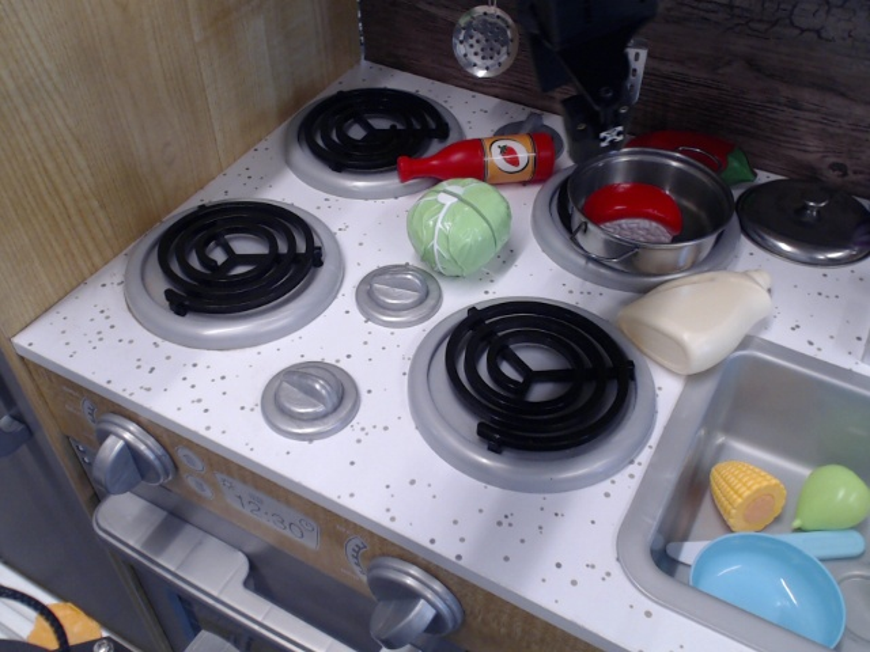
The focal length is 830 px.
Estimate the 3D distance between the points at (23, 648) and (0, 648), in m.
0.008
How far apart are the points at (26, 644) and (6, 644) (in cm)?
0.7
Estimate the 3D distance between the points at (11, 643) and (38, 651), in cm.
1.0
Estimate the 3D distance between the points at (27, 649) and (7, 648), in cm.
0.7
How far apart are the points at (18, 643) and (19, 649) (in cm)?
0.3
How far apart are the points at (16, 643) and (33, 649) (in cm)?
0.6
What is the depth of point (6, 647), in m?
0.270
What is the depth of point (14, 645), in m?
0.271
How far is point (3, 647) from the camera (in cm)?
27.0
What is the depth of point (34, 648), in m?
0.270
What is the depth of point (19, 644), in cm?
27.1
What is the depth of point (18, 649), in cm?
27.0
